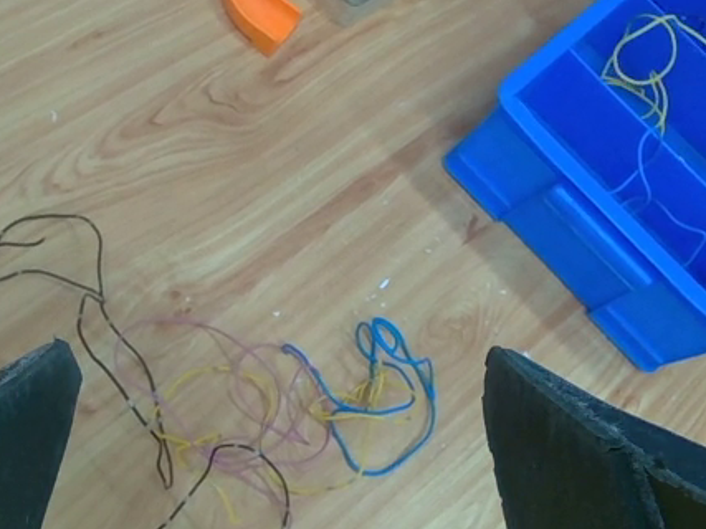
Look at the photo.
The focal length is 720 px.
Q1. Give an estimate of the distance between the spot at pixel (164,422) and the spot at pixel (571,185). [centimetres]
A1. 25.6 centimetres

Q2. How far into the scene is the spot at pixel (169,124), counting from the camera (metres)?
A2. 0.426 metres

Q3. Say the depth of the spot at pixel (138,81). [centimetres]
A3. 42.9 centimetres

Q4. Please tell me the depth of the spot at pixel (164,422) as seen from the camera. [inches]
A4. 14.5 inches

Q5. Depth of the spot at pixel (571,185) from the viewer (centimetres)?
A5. 40.8 centimetres

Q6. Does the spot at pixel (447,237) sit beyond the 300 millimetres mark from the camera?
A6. yes

